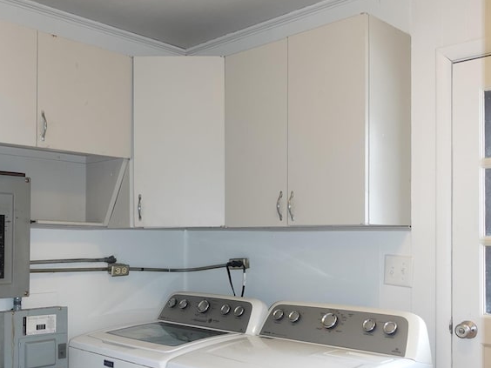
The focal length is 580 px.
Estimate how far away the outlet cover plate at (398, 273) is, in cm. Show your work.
Edge pixels: (398, 255), (398, 287)
Physical span ≈ 13.0 cm
Span in the image = 287 - 255 = 32 px
Depth = focal length * physical span / span in the image = 580 * 13.0 / 32 = 235.6 cm
